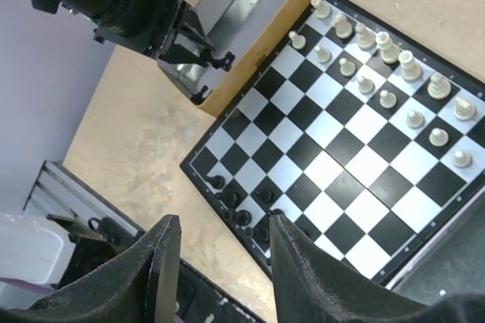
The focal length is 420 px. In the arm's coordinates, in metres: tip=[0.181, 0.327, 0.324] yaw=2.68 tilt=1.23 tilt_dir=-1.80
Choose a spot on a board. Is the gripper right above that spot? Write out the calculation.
Board: pixel (307, 142)
Spot straight below the gripper: (401, 266)
Gap right in the image ≈ -0.084 m
Gap up in the image ≈ 0.138 m
Image right, in the arm's axes = (cos(yaw), sin(yaw)) = (cos(2.68), sin(2.68)) = (-0.895, 0.445)
Image up, in the arm's axes = (-sin(yaw), cos(yaw)) = (-0.445, -0.895)
Move = gap right × image right + gap up × image up = -0.084 × (-0.895, 0.445) + 0.138 × (-0.445, -0.895) = (0.014, -0.161) m
New position = tip + move = (0.181, 0.327) + (0.014, -0.161) = (0.195, 0.166) m
Length of the move = √(0.014² + (-0.161)²) = 0.162 m
Lined up (within 0.02 m)? 0.162 ≥ 0.02, so no
